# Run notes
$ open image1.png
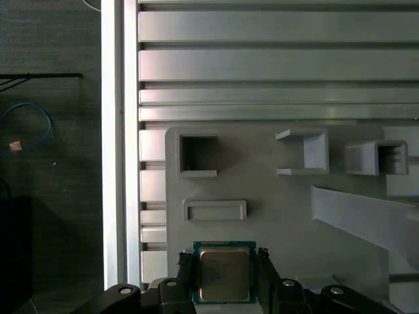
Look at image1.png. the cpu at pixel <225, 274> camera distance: 147 mm
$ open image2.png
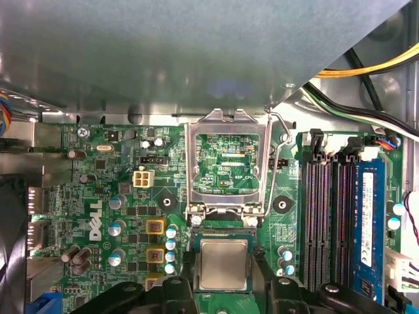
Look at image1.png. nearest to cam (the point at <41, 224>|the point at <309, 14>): The point at <309, 14>
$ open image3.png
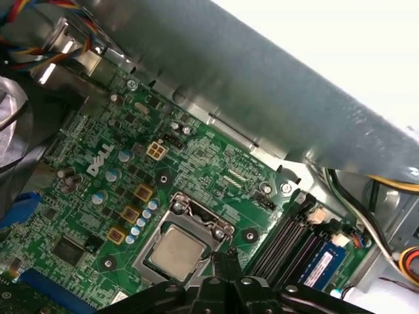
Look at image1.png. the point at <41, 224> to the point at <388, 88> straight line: 1255 mm
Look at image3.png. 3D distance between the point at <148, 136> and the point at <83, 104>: 47 mm
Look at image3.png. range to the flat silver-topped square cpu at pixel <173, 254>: 185 mm
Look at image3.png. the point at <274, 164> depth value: 197 mm
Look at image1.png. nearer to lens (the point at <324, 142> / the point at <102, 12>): The point at <324, 142>
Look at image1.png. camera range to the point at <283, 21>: 261 mm
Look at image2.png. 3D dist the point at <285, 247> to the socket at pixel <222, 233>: 45 mm
